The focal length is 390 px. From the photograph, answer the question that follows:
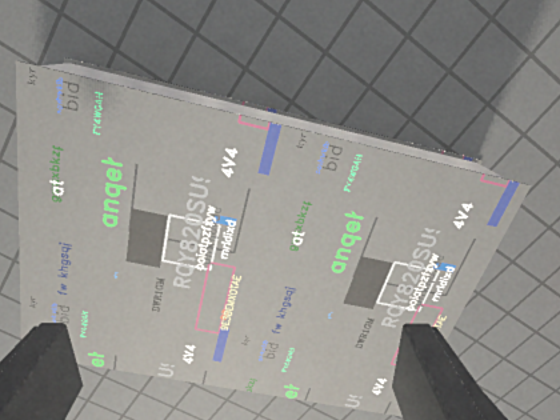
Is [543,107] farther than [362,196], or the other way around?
[543,107]

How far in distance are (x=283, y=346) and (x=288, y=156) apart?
0.081m

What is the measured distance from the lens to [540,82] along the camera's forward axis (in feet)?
0.528

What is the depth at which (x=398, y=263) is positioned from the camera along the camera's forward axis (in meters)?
0.150

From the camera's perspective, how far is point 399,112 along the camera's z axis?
0.532 ft

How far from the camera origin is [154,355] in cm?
16.2

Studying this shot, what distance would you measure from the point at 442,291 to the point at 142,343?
12.4 cm

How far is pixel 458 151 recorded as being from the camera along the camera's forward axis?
0.170 meters

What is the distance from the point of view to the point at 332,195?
13.8 cm

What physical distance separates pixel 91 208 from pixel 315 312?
9.4 centimetres

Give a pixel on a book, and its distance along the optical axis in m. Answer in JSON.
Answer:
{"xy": [240, 236], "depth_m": 0.143}

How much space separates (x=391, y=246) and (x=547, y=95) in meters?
0.090

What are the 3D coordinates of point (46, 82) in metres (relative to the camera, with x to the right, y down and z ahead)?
(-0.072, -0.039, 0.119)

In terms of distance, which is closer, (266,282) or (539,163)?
(266,282)

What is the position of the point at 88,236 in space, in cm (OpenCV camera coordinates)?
(-7.0, 1.0, 13.9)

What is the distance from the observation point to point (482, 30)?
15.2cm

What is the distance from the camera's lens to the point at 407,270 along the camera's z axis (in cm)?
15.2
